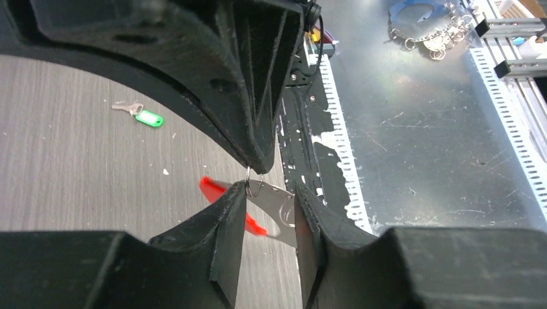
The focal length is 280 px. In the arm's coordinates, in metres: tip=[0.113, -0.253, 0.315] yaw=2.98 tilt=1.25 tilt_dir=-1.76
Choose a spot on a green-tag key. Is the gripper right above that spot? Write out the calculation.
Green-tag key: pixel (147, 117)
Where the gripper would land: (253, 238)
Offset right in the image ≈ -0.187 m
Offset up in the image ≈ 0.194 m
Image right, in the arm's axes = (cos(yaw), sin(yaw)) = (cos(2.98), sin(2.98)) = (-0.987, 0.161)
Image up, in the arm's axes = (-sin(yaw), cos(yaw)) = (-0.161, -0.987)
Move = offset right * image right + offset up * image up = -0.187 * (-0.987, 0.161) + 0.194 * (-0.161, -0.987) = (0.153, -0.222) m
Target = tip + move = (0.113, -0.253) + (0.153, -0.222) = (0.266, -0.475) m
Distance to move = sqrt(0.153^2 + (-0.222)^2) = 0.270 m
Lined up (within 0.02 m)? 0.270 >= 0.02, so no
